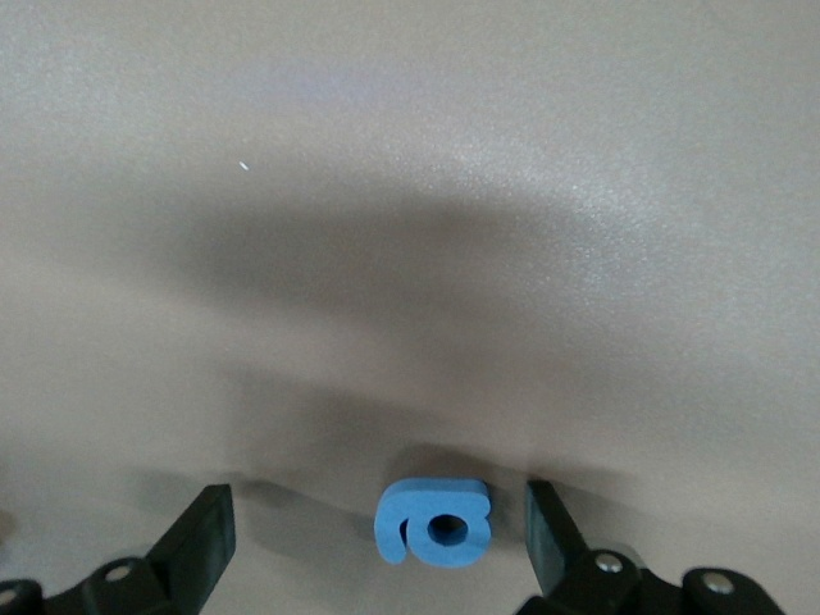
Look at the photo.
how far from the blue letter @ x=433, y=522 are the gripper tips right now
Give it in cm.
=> 2.3 centimetres
